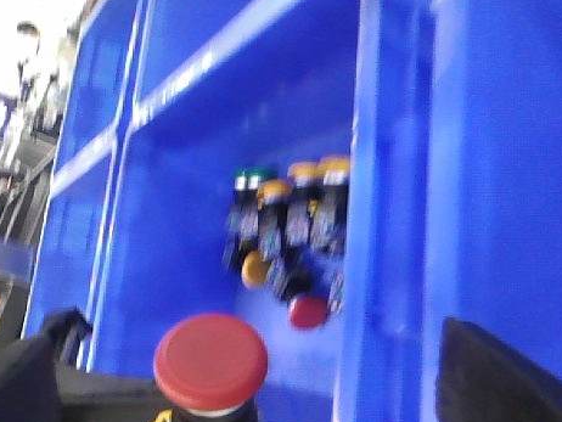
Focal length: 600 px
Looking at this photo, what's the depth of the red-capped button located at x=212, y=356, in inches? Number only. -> 7.9
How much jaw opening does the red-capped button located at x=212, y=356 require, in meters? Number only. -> 0.037
